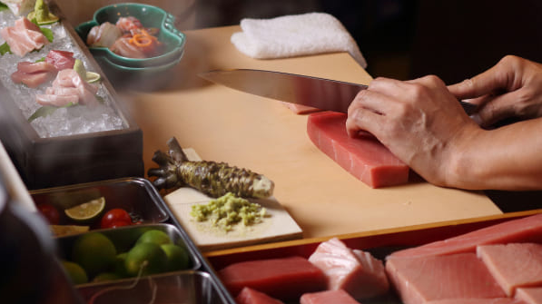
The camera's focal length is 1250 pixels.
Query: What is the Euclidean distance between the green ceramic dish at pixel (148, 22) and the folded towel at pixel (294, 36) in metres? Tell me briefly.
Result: Roughly 0.18 m in a straight line.
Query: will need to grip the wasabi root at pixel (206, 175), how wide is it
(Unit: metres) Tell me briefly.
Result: Somewhere near 0.03 m.
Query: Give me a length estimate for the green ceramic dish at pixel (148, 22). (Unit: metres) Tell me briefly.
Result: Probably 0.13 m.
